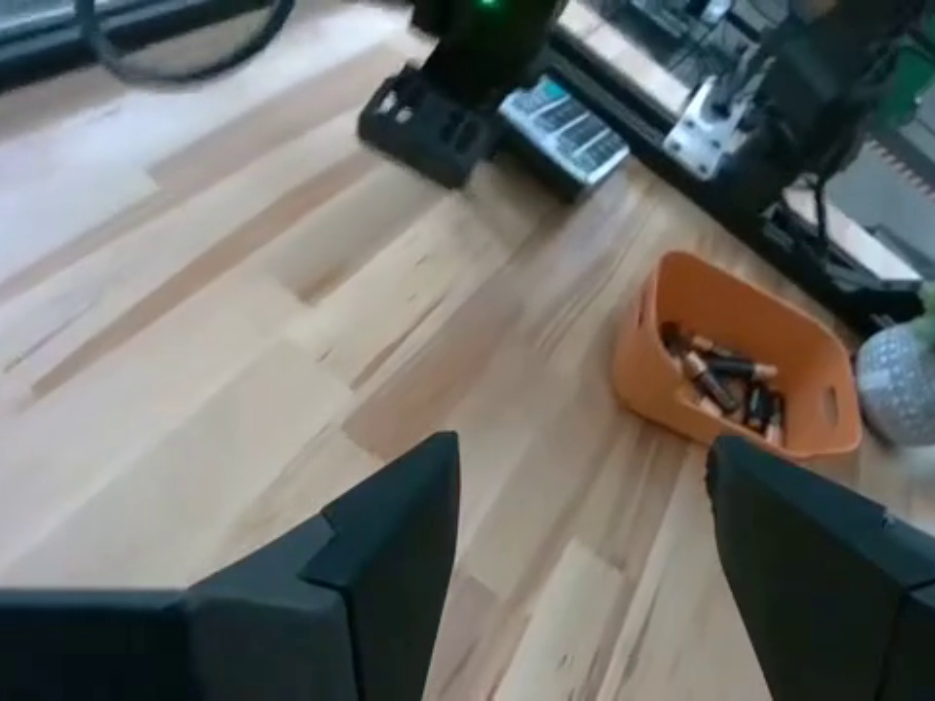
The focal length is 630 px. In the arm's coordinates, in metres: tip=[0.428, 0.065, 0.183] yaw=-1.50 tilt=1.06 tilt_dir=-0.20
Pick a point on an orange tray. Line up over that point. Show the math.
Orange tray: pixel (735, 380)
Where the gripper would land: (350, 671)
Error right in the image: about 0.228 m
Error up in the image: about 0.198 m
Image right, in the arm's axes = (cos(yaw), sin(yaw)) = (cos(-1.50), sin(-1.50)) = (0.071, -0.997)
Image up, in the arm's axes = (-sin(yaw), cos(yaw)) = (0.997, 0.071)
Move = error right * image right + error up * image up = 0.228 * (0.071, -0.997) + 0.198 * (0.997, 0.071) = (0.214, -0.213) m
Goal = tip + move = (0.428, 0.065) + (0.214, -0.213) = (0.642, -0.148) m
Length of the move = sqrt(0.214^2 + (-0.213)^2) = 0.302 m
Lined up before moving (within 0.02 m)? 0.302 >= 0.02, so no
